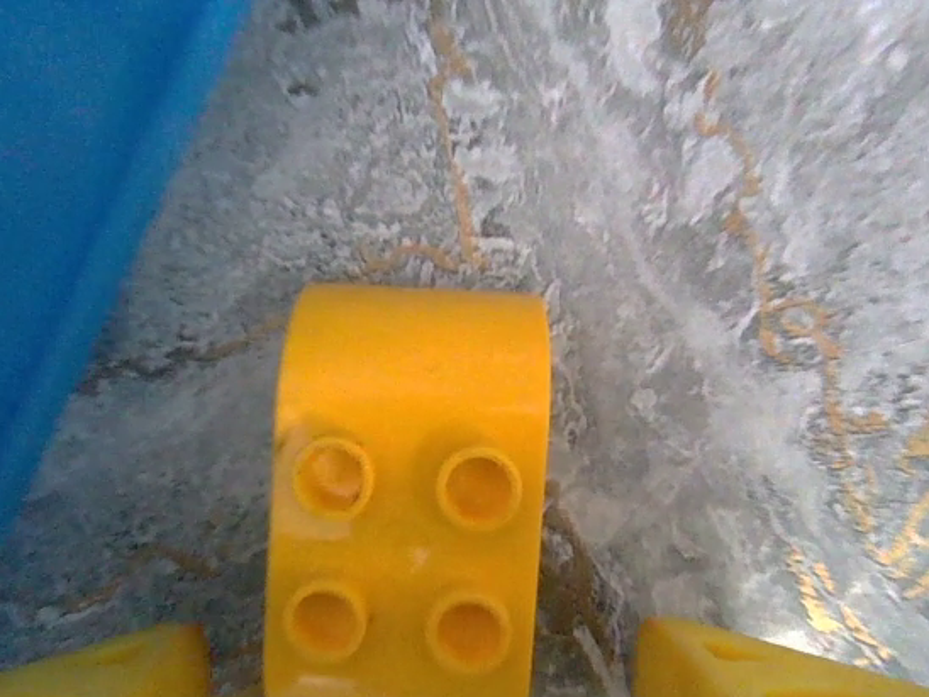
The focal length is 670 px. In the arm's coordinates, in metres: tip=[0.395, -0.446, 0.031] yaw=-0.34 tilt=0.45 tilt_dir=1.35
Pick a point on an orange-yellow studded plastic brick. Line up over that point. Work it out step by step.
Orange-yellow studded plastic brick: pixel (409, 457)
Where the gripper would land: (417, 658)
Gap right in the picture ≈ 0.000 m
Gap up in the picture ≈ 0.030 m
Picture right, in the arm's axes = (cos(yaw), sin(yaw)) = (cos(-0.34), sin(-0.34)) = (0.943, -0.333)
Picture up, in the arm's axes = (-sin(yaw), cos(yaw)) = (0.333, 0.943)
Move = gap right × picture right + gap up × picture up = 0.000 × (0.943, -0.333) + 0.030 × (0.333, 0.943) = (0.010, 0.028) m
Goal = tip + move = (0.395, -0.446) + (0.010, 0.028) = (0.405, -0.418) m
Distance to move = √(0.010² + 0.028²) = 0.030 m
Lined up to begin with (within 0.02 m)? 0.030 ≥ 0.02, so no
